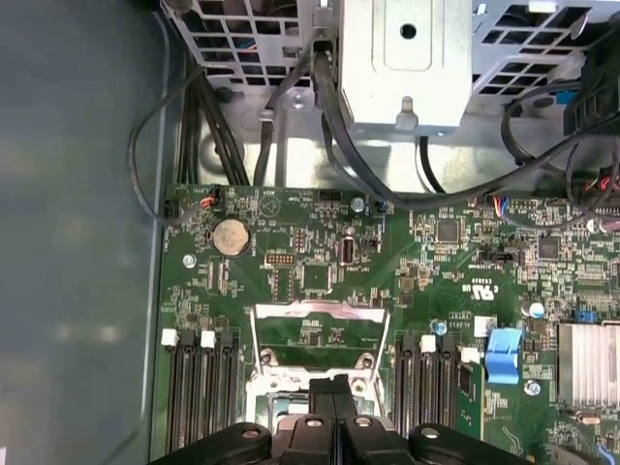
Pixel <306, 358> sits 214mm from the camera.
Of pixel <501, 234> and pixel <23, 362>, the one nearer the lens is pixel <23, 362>.
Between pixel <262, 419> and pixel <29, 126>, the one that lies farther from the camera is pixel <262, 419>.
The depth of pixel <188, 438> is 207mm.
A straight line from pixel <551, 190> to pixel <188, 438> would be 255mm long.
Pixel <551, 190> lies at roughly 232mm from the camera.
